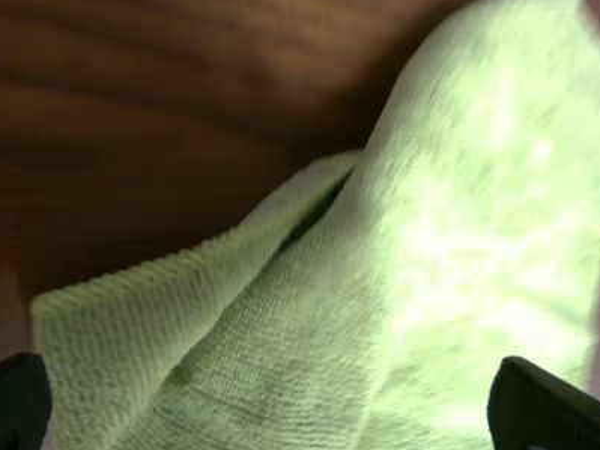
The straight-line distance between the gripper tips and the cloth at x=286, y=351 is 0.052 m.
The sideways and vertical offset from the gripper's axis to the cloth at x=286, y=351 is 0.007 m right and 0.031 m down.
